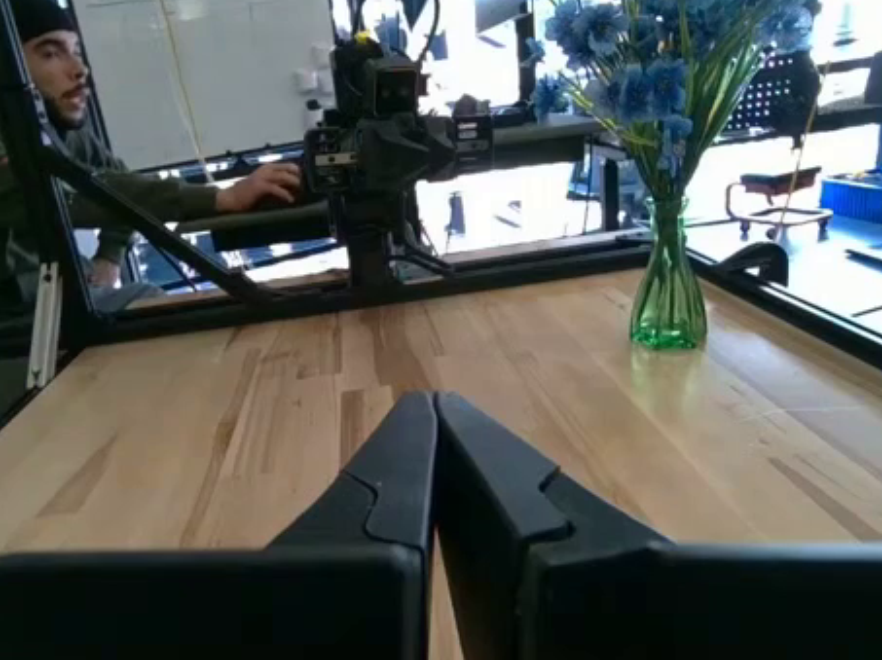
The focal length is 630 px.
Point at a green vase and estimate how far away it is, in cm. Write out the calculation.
Location: (666, 318)
Opposite edges: (668, 199), (668, 349)
Size in pixels = 349 - 199 = 150 px
True size ≈ 13.0 cm
Distance from the camera = focal length * true size / size in pixels = 630 * 13.0 / 150 = 54.6 cm
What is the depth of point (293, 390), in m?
0.57
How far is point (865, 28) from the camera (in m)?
2.96
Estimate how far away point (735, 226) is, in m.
3.51
